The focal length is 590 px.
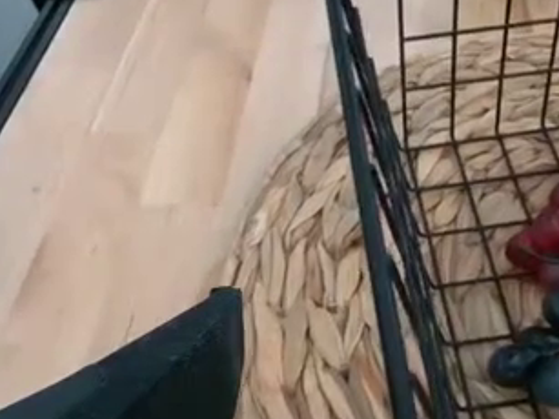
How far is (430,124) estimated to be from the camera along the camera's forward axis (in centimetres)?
32.6

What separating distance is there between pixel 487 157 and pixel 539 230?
0.248ft

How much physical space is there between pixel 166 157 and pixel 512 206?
194 mm

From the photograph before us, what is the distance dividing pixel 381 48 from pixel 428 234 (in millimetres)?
150

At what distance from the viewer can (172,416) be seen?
77mm

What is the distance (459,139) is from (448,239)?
0.220ft

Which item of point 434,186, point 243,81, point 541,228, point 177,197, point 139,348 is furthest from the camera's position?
point 243,81

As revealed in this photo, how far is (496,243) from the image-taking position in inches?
10.76

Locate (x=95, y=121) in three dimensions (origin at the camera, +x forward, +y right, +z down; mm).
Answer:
(380, -109, -54)

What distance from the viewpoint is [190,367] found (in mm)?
82

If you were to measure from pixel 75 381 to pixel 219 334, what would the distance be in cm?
2.3

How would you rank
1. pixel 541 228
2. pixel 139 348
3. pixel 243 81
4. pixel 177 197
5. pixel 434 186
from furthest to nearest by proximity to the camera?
1. pixel 243 81
2. pixel 177 197
3. pixel 434 186
4. pixel 541 228
5. pixel 139 348

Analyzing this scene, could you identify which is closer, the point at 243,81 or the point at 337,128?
the point at 337,128

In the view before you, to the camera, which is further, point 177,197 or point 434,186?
point 177,197

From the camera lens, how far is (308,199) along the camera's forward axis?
0.304 m

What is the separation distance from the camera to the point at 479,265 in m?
0.268

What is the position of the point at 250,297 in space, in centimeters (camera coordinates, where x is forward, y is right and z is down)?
(27.9, -1.2, 4.1)

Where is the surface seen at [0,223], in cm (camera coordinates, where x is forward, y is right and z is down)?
(34.2, -14.7, 0.7)

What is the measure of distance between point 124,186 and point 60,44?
146mm

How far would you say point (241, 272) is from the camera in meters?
0.288

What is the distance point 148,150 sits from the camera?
358 millimetres

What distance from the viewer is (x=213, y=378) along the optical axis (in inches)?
3.55

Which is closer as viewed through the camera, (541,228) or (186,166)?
(541,228)
